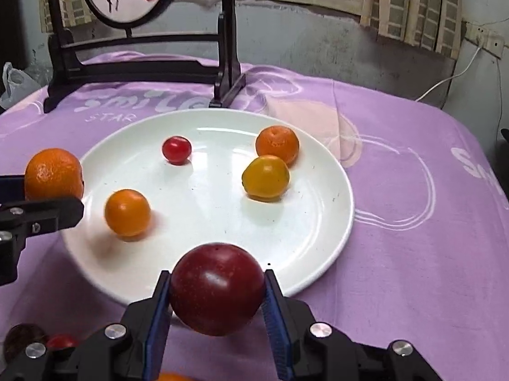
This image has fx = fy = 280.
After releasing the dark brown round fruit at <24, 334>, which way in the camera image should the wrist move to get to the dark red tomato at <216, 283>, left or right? right
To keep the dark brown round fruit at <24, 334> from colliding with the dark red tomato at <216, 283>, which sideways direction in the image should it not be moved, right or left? right
